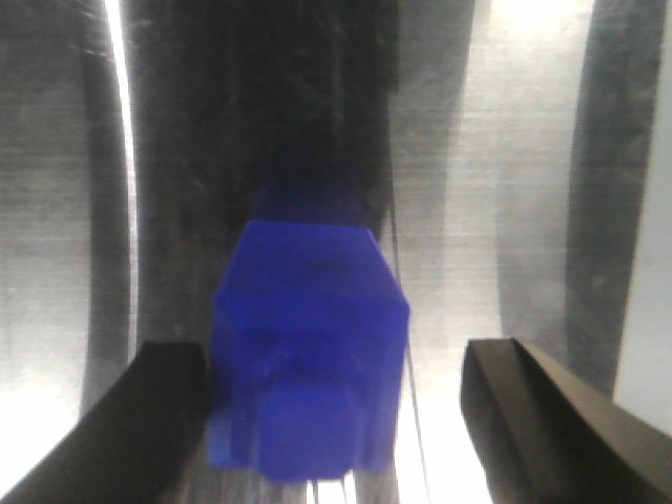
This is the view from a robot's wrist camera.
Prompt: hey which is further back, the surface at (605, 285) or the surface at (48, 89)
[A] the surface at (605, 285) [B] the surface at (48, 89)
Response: A

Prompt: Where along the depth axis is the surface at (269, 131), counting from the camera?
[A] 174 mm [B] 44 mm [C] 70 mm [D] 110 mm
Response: A

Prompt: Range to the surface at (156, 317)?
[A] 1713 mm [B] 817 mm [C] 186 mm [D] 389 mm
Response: C

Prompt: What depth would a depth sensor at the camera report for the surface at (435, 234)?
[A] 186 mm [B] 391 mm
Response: A

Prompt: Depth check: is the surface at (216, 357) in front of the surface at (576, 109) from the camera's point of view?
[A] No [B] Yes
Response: B

